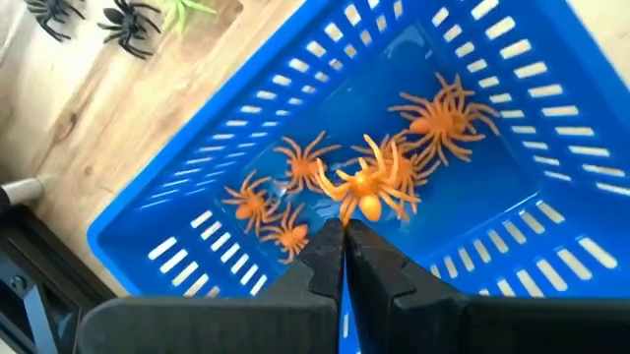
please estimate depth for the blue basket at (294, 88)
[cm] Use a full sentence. The camera is separated from the blue basket at (294, 88) by 11.1 centimetres.
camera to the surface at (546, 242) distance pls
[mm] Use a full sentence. Relative to the camera, the surface at (546, 242) sits at a depth of 110 millimetres.
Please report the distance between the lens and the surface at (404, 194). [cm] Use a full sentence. The surface at (404, 194) lies at roughly 13.2 centimetres from the camera.
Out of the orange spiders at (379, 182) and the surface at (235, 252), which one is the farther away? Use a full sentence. As for the orange spiders at (379, 182) and the surface at (235, 252), the farther away is the surface at (235, 252).
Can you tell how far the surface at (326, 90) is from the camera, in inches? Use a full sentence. The depth of the surface at (326, 90) is 5.1 inches.
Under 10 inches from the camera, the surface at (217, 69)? Yes
